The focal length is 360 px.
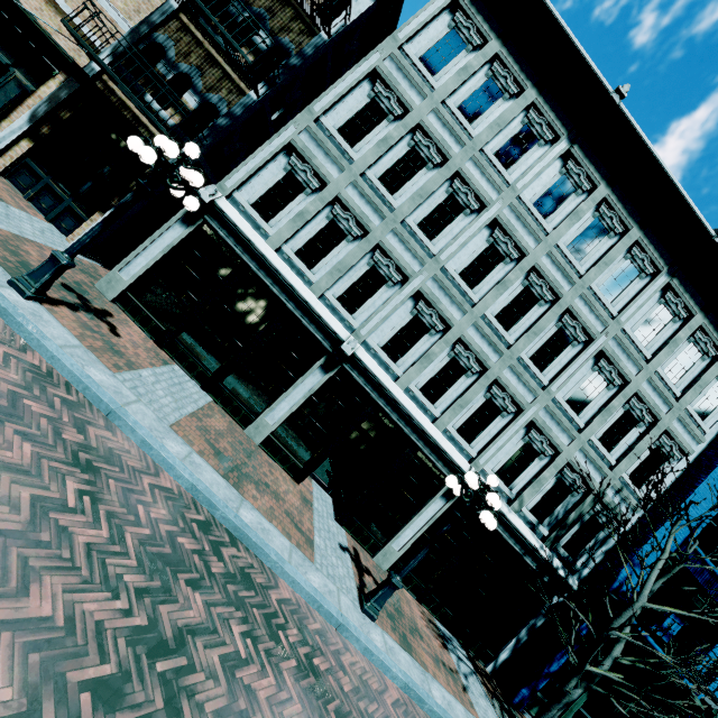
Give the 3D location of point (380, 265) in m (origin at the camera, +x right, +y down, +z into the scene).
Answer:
(0.59, -2.53, 9.70)

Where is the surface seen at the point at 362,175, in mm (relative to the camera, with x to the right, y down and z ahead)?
(105, -4910, 9609)

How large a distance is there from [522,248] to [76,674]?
11.4 metres

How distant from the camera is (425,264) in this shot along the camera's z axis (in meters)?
9.79

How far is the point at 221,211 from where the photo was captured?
877cm

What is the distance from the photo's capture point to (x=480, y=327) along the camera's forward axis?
10.1 metres

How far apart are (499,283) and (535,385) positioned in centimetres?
312

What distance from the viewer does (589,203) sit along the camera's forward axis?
34.0ft

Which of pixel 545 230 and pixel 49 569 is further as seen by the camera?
pixel 545 230

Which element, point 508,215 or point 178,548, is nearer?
point 178,548

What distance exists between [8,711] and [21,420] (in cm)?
284

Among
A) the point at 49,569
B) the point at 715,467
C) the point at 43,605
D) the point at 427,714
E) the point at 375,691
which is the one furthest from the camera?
the point at 715,467

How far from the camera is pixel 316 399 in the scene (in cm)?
960

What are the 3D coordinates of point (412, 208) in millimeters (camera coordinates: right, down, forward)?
(1430, -4049, 9633)

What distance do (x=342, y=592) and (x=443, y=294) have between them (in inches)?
293

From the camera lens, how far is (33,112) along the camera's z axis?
30.0 feet

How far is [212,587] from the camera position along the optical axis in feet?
14.6

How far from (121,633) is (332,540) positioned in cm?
588

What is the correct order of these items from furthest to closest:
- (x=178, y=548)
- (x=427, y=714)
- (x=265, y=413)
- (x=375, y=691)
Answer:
(x=265, y=413) > (x=427, y=714) > (x=375, y=691) > (x=178, y=548)

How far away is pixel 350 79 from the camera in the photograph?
929 centimetres

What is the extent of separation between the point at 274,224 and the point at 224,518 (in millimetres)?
7033

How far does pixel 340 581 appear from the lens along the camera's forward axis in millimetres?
7133

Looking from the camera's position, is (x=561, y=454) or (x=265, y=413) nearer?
(x=265, y=413)
